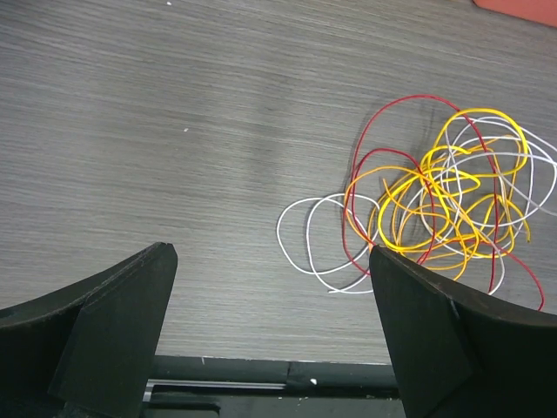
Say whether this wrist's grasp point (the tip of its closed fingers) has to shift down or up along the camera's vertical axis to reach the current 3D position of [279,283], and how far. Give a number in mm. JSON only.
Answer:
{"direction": "down", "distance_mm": 53}

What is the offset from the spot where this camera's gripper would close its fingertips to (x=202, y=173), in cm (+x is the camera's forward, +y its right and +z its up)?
(15.7, -6.6, 5.1)

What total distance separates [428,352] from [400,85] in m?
0.288

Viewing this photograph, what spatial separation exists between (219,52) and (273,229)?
163 mm

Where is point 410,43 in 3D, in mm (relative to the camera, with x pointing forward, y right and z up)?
(317, 123, 157)

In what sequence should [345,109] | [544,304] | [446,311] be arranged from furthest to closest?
[544,304] > [345,109] > [446,311]

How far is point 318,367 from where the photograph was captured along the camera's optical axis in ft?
1.228

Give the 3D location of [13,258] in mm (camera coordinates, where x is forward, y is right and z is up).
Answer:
(292, -230, -41)

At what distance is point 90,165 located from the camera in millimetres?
289

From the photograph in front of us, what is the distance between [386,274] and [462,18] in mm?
313

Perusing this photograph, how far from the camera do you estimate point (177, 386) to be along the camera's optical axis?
1.131 feet

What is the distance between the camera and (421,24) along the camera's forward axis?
0.315 metres

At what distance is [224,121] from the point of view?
301 mm

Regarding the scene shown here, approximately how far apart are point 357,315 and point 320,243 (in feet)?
0.299

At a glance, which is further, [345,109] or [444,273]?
[444,273]

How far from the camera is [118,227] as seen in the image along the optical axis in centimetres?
30.2

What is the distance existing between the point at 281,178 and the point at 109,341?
0.242 meters

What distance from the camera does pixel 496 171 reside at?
0.355 metres

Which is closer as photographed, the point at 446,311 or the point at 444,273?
the point at 446,311

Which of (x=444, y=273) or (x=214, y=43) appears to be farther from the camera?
(x=444, y=273)

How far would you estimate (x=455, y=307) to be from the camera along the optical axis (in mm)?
80

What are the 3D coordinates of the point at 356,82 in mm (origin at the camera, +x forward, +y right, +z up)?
(315, 71, 119)

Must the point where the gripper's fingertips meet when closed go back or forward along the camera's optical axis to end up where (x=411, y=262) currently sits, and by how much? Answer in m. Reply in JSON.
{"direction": "back", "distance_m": 0.034}

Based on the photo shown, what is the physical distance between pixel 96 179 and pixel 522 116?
0.420m

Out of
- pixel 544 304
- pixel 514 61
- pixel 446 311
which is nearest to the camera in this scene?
pixel 446 311

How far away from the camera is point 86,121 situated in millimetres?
282

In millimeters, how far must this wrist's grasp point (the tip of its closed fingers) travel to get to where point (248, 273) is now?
187
